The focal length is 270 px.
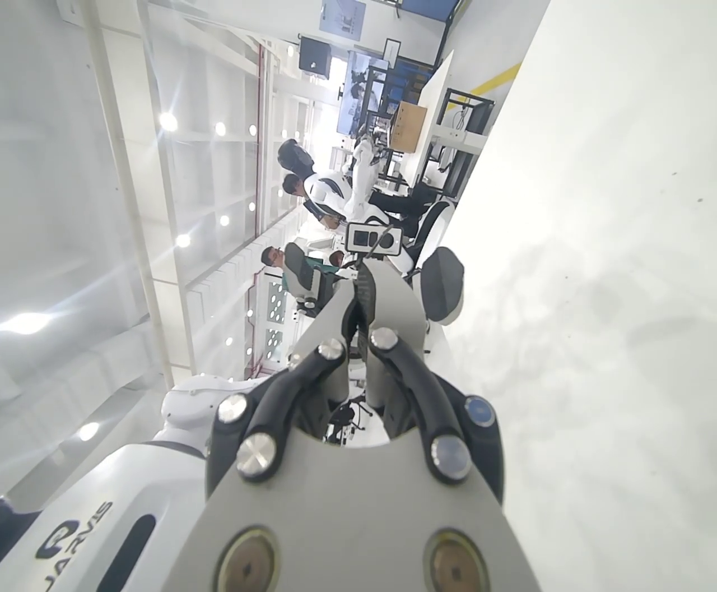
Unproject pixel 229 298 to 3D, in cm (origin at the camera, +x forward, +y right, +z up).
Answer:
(500.1, -266.8, -28.6)

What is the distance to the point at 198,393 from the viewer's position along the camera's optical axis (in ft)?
1.638

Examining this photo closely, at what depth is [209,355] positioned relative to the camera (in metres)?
4.749

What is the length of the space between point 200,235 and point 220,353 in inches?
91.74

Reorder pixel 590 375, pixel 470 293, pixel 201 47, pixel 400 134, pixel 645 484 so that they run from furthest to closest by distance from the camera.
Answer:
pixel 201 47 > pixel 400 134 > pixel 470 293 > pixel 590 375 > pixel 645 484

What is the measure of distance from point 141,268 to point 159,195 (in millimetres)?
1048

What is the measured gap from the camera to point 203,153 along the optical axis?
13.131 feet

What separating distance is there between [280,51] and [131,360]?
594.2 cm

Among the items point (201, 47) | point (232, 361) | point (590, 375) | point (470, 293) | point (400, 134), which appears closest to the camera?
point (590, 375)

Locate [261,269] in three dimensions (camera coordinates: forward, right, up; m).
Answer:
(5.565, -2.242, 0.329)

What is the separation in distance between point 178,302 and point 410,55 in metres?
5.056

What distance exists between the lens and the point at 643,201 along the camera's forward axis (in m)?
0.183

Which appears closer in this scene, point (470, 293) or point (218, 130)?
point (470, 293)

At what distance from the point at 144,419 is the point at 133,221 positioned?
3.100 m

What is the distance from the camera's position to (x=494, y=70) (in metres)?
1.921

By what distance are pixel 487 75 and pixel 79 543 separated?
295.4 centimetres

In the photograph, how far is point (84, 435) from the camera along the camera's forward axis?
10.628 ft

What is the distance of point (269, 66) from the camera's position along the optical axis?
4721 millimetres

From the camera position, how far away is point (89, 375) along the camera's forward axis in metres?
3.112

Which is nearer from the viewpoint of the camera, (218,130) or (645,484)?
(645,484)

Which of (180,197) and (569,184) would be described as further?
(180,197)

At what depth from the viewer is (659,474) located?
0.138m

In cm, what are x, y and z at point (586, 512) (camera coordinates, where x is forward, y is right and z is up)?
(16.8, 14.9, -15.3)
